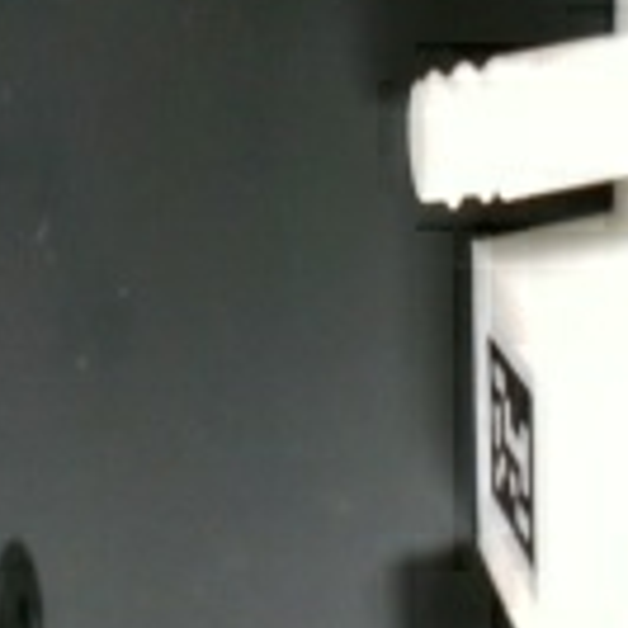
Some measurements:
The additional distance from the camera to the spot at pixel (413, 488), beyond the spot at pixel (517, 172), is 0.03 m.
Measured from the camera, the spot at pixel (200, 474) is 0.15 m away.
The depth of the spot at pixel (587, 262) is 0.14 m.
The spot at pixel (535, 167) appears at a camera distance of 0.13 m.
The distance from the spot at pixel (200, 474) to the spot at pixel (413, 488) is 0.04 m.
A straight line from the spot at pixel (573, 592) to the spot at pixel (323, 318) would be 0.05 m long.
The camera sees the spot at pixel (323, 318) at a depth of 0.15 m.
